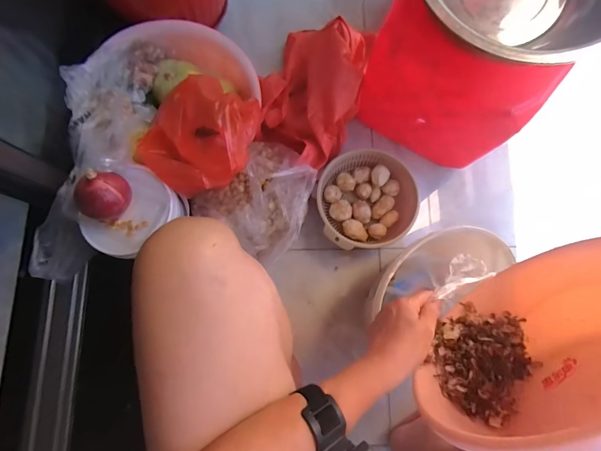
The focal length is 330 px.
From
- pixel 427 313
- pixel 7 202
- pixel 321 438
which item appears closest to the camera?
pixel 321 438

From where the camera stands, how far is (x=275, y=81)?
0.665 meters

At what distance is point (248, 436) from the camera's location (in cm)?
28.6

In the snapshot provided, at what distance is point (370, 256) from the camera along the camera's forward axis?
0.742 metres

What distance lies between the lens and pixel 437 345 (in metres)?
0.495

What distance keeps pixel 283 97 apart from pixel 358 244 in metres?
0.343

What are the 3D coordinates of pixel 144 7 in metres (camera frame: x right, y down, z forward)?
(-0.317, -0.444, 0.667)

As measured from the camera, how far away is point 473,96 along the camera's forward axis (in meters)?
0.537

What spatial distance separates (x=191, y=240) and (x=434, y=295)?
31.7cm

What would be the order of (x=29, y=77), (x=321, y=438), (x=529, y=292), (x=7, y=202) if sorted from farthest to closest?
(x=7, y=202) > (x=29, y=77) > (x=529, y=292) > (x=321, y=438)

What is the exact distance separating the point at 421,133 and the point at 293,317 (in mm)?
474

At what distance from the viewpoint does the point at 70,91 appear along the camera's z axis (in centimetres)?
63.5

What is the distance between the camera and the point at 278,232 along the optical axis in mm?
661

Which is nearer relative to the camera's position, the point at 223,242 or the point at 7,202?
the point at 223,242

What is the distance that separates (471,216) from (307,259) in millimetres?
416

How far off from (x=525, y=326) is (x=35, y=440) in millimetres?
914

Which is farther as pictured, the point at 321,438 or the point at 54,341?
the point at 54,341

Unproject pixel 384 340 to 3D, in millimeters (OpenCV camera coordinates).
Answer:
(98, 135, 385)

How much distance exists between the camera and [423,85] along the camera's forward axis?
0.568 metres

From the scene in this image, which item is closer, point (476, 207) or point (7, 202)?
point (476, 207)

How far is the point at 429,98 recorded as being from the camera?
584 mm

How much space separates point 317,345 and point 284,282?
0.516 ft

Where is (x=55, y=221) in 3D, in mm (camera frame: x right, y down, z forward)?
(-469, -8, 626)
